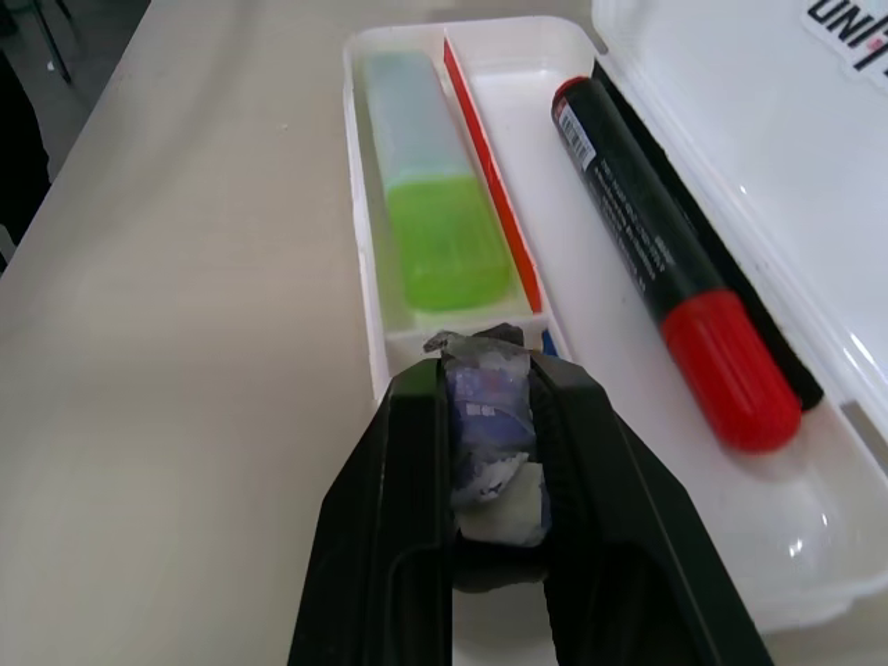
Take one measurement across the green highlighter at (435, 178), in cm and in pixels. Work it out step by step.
Actual size ≈ 2.6 cm
Edges: (384, 189), (474, 170)
Size in pixels = √((474 - 384)² + (189 - 170)²) = 92 px
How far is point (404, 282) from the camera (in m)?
0.143
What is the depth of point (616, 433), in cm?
6.9
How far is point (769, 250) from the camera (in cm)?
14.3
